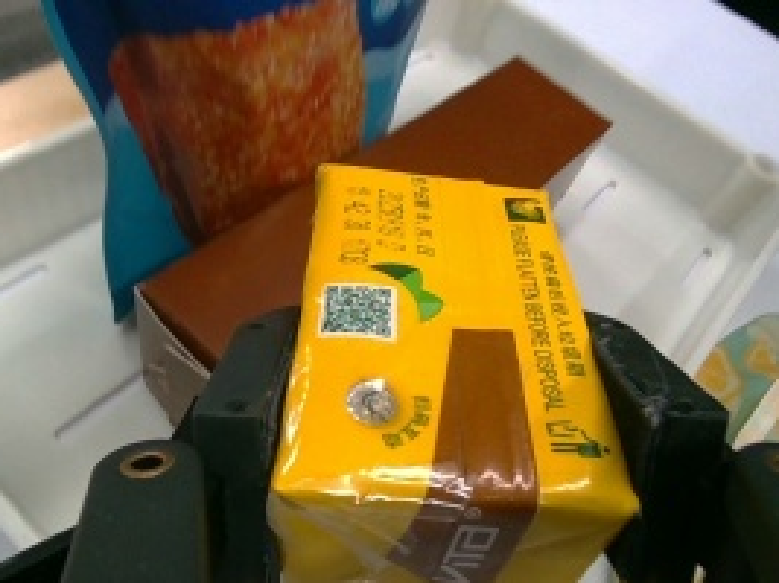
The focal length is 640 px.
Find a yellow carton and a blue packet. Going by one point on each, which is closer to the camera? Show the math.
Yellow carton: at (453, 499), depth: about 7.2 cm
Blue packet: at (237, 88), depth: about 15.4 cm
Comparison: 7.2 < 15.4
Answer: yellow carton
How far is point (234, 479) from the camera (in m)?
0.076
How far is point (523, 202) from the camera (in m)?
0.113
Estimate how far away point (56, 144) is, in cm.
20.3
